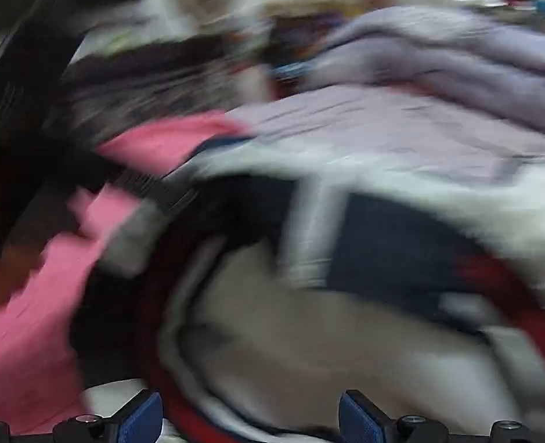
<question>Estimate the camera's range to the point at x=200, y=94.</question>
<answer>176.3cm</answer>
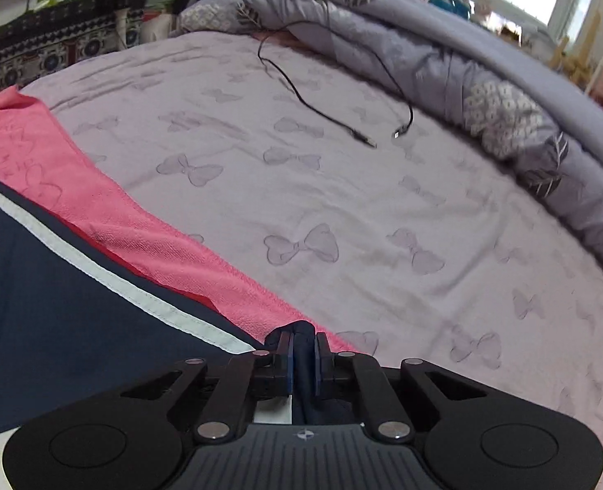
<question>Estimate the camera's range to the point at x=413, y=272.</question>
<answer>22.5cm</answer>
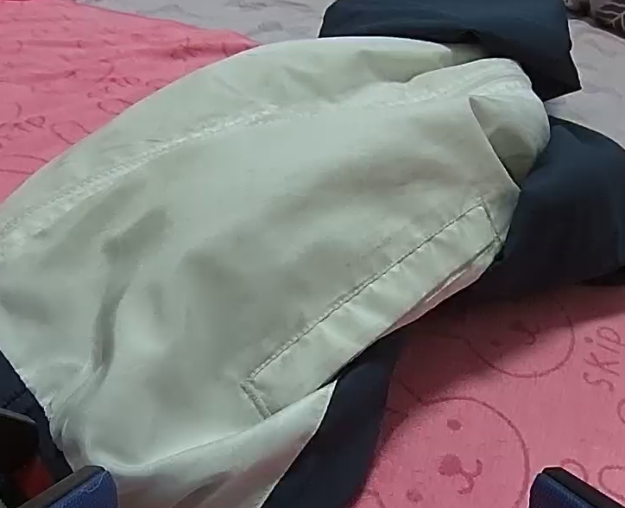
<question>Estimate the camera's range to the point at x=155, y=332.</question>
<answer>18.4cm</answer>
